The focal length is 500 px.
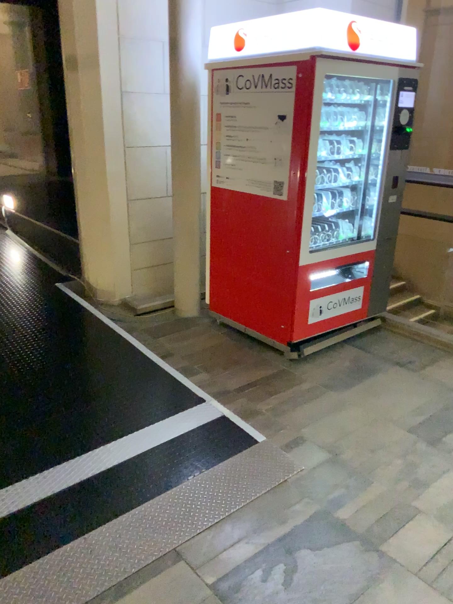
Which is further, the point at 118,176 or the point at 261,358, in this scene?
the point at 118,176

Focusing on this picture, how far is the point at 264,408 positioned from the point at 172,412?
51cm

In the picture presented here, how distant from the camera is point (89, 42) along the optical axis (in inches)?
139

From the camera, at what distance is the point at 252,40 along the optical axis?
300 cm

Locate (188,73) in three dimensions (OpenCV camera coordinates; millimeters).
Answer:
(-257, -1551, 3494)

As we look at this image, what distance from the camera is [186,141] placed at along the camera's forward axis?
12.1ft

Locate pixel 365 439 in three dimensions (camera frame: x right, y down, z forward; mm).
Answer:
(706, 723, 2523)

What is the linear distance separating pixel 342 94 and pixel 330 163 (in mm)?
557

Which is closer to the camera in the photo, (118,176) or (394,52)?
(394,52)

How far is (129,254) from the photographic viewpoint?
4.17m

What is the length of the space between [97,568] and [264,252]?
6.90 ft

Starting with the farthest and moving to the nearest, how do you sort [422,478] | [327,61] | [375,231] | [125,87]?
[125,87] → [375,231] → [327,61] → [422,478]

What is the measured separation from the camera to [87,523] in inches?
76.5

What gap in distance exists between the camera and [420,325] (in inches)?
153

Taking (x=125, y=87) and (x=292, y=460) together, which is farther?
(x=125, y=87)

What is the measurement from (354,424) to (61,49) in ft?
10.7

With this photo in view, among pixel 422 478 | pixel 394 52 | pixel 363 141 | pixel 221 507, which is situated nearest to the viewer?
pixel 221 507

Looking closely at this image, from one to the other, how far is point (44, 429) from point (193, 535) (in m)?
0.97

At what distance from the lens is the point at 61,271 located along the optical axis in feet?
14.6

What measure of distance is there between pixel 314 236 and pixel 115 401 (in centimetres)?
163

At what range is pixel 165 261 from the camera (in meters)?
4.45

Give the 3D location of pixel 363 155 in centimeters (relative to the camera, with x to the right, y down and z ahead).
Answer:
(117, -119, 425)

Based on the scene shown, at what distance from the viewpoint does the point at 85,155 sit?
12.5 ft
